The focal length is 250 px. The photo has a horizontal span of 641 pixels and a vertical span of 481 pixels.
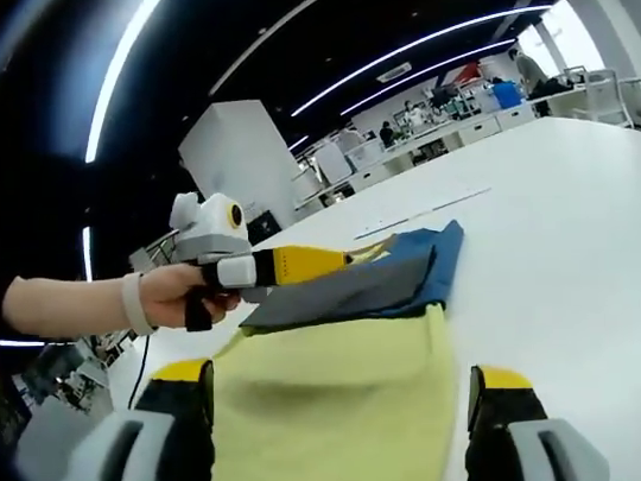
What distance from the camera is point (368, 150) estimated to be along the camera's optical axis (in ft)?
7.59

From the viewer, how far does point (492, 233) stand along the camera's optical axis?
243mm

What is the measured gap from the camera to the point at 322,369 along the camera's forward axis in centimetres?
20.9

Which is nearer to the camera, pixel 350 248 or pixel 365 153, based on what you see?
pixel 350 248

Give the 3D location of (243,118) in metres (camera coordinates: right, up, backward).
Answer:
(-1.049, 1.643, -2.975)

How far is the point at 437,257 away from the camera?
9.84 inches

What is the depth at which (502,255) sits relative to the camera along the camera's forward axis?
19.9 cm

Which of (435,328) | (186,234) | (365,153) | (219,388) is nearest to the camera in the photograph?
(435,328)

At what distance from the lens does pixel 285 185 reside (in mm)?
3161

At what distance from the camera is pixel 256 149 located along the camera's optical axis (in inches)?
118.11

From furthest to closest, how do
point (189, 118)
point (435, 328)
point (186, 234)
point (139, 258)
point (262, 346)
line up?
point (139, 258), point (189, 118), point (262, 346), point (186, 234), point (435, 328)

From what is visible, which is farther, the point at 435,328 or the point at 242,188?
the point at 242,188

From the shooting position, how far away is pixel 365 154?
232.5 centimetres

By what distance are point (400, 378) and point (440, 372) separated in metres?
0.03

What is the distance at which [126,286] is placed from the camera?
0.662 feet

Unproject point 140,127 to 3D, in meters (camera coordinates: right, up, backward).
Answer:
(-2.354, 1.468, -2.382)

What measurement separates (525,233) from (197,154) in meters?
3.56

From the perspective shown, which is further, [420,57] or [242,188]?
[420,57]

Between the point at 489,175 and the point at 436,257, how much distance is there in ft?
1.00

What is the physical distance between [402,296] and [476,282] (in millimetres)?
73

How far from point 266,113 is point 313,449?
3961mm

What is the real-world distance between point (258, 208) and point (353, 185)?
1.21 meters

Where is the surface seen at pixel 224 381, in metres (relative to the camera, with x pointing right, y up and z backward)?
(-0.127, -0.180, -0.269)
